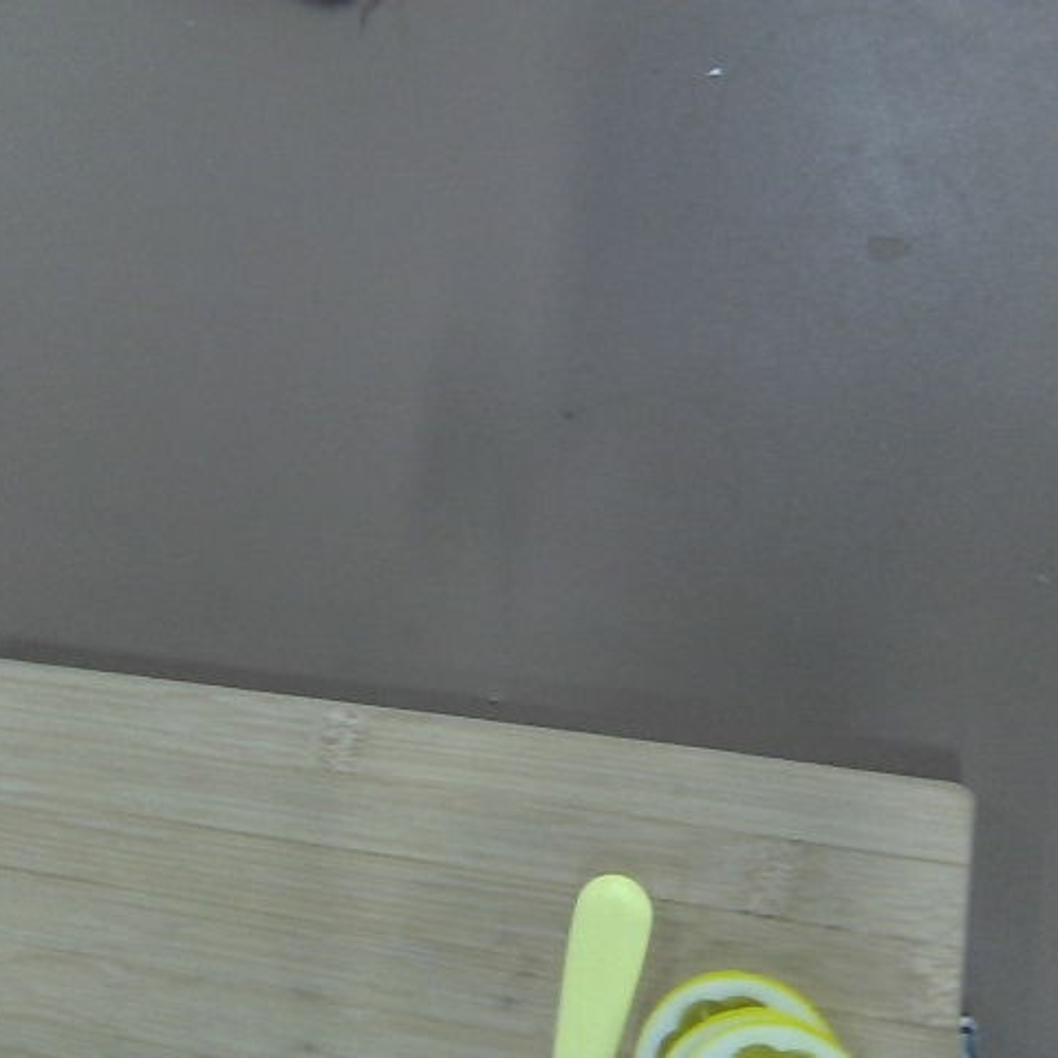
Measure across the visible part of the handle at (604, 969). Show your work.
Real size ≈ 2.1 cm
Edges: (565, 961), (637, 976)
Size in pixels = √((637 − 565)² + (976 − 961)²) = 74 px
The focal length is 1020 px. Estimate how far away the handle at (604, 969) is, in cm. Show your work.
Distance = focal length × real size / size in pixels = 1020 × 2.1 / 74 = 28.9 cm
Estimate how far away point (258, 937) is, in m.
0.32
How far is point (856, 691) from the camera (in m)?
0.30
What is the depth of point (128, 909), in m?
0.32
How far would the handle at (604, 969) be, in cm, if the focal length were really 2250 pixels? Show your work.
Distance = focal length × real size / size in pixels = 2250 × 2.1 / 74 = 63.9 cm
